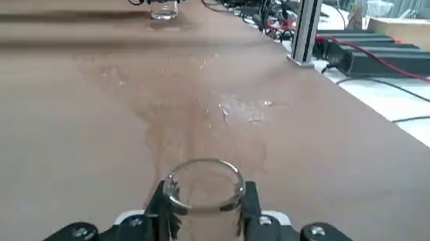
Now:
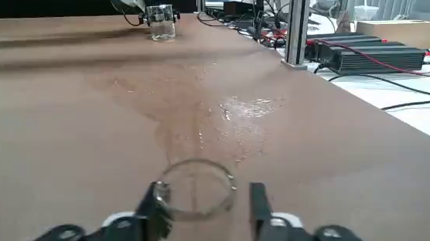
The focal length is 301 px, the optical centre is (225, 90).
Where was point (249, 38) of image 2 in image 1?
[254, 27]
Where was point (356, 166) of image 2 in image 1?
[364, 191]
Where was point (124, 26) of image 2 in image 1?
[125, 5]
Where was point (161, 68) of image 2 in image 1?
[159, 56]
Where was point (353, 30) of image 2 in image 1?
[364, 27]
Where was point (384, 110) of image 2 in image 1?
[395, 123]
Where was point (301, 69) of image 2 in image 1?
[308, 67]
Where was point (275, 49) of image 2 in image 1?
[281, 41]
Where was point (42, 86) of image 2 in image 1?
[29, 69]
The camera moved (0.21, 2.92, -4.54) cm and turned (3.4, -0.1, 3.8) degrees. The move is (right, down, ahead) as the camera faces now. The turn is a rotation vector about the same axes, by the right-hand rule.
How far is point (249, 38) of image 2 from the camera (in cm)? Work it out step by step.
In image 1: (254, 27)
Lens distortion: small
Without the rotation = (254, 27) rotated by (-3.4, 0.1, -3.8) degrees = (251, 44)
Parallax in y = 44 - 38 = 6 px, too small to triangulate
Depth by eye ≈ 116.8 cm
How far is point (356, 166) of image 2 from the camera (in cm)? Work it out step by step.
In image 1: (364, 191)
Lens distortion: small
Without the rotation = (364, 191) rotated by (-3.4, 0.1, -3.8) degrees = (375, 202)
Parallax in y = 202 - 166 = 36 px
Pixels from centre = 202 - 90 = 112 px
Depth = (focal length * move down - pixels from centre * move ahead) / parallax = (301 * 2.92 - 112 * (-4.54)) / 36 = (878.92 - (-508.48)) / 36 = 1387.4 / 36 = 38.5 cm
